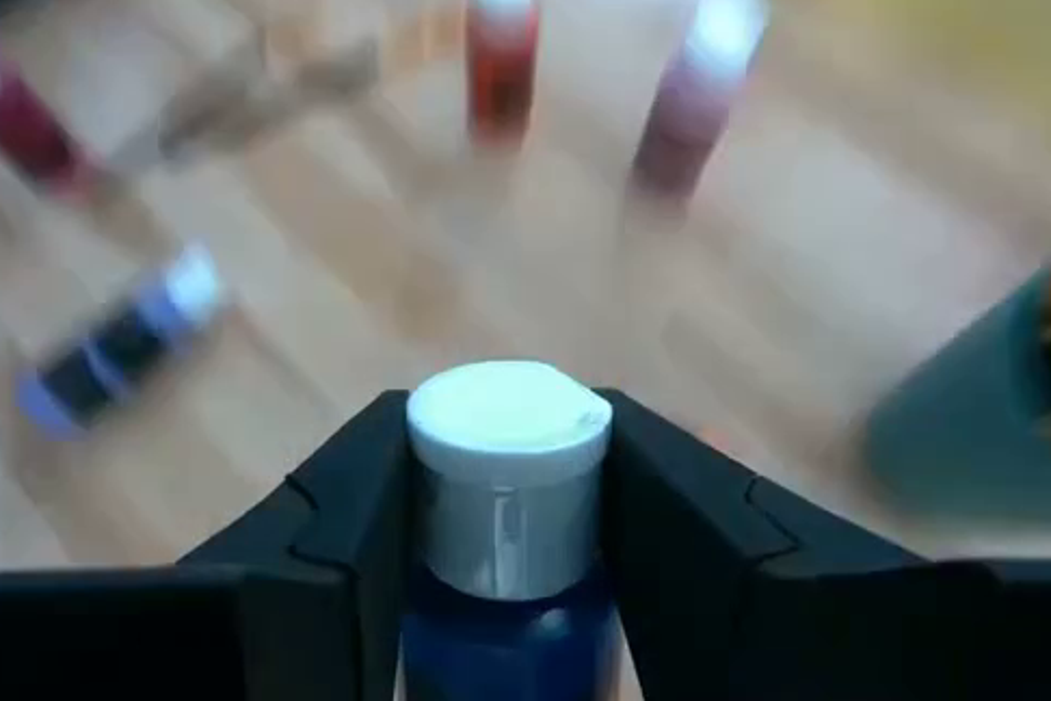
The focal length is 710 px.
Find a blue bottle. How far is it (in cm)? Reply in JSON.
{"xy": [511, 628], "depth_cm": 8.6}
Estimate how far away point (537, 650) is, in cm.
8.6
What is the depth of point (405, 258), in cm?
35.0
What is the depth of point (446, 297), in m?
0.340
